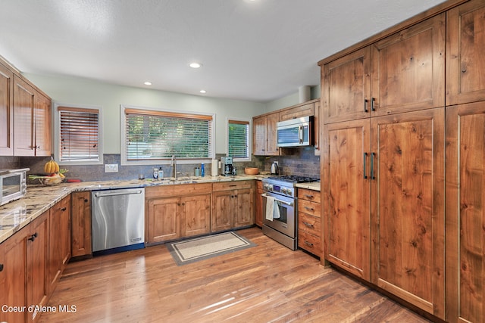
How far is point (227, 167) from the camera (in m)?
4.25
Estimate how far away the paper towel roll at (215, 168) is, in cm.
419.5
